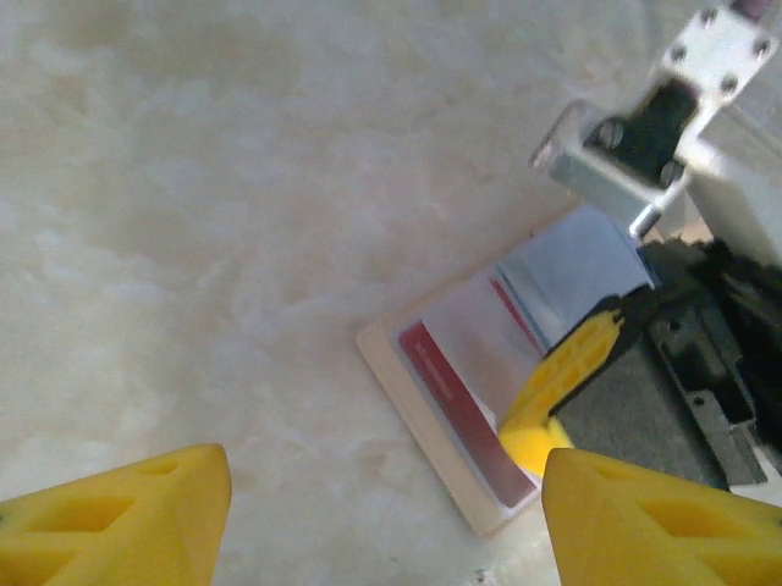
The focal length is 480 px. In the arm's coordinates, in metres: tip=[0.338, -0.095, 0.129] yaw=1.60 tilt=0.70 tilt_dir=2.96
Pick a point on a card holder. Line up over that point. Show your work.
Card holder: at (471, 320)
Where the gripper would land: (338, 437)
Offset right in the image ≈ 0.059 m
Offset up in the image ≈ 0.051 m
Image right, in the arm's axes = (cos(yaw), sin(yaw)) = (cos(1.60), sin(1.60)) = (-0.029, 1.000)
Image up, in the arm's axes = (-sin(yaw), cos(yaw)) = (-1.000, -0.029)
Move = offset right × image right + offset up × image up = 0.059 × (-0.029, 1.000) + 0.051 × (-1.000, -0.029) = (-0.053, 0.058) m
Target = tip + move = (0.338, -0.095) + (-0.053, 0.058) = (0.285, -0.037) m
Length of the move = √((-0.053)² + 0.058²) = 0.079 m
Lined up already (within 0.02 m)? 0.079 ≥ 0.02, so no
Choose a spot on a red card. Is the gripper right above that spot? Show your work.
Red card: at (452, 396)
Where the gripper would land: (338, 437)
Offset right in the image ≈ 0.050 m
Offset up in the image ≈ 0.018 m
Image right, in the arm's axes = (cos(yaw), sin(yaw)) = (cos(1.60), sin(1.60)) = (-0.029, 1.000)
Image up, in the arm's axes = (-sin(yaw), cos(yaw)) = (-1.000, -0.029)
Move = offset right × image right + offset up × image up = 0.050 × (-0.029, 1.000) + 0.018 × (-1.000, -0.029) = (-0.019, 0.049) m
Target = tip + move = (0.338, -0.095) + (-0.019, 0.049) = (0.319, -0.046) m
Length of the move = √((-0.019)² + 0.049²) = 0.053 m
Lined up (within 0.02 m)? 0.053 ≥ 0.02, so no
